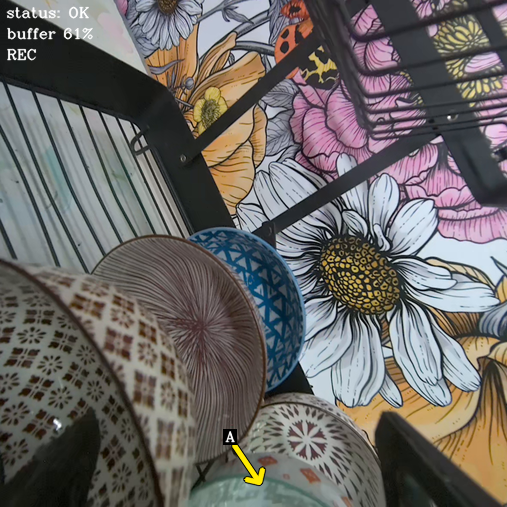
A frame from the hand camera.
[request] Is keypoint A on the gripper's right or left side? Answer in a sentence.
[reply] The lateral correction needed for keypoint A is to the right.
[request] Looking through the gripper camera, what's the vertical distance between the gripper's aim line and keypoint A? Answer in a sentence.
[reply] Looking through the wrist camera, the vertical separation between the gripper's forward line and keypoint A is 6.5 centimeters down.
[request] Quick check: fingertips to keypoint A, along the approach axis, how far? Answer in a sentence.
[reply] Projected onto the approach axis, the distance from the fingertips to keypoint A comes to 2.0 centimeters.
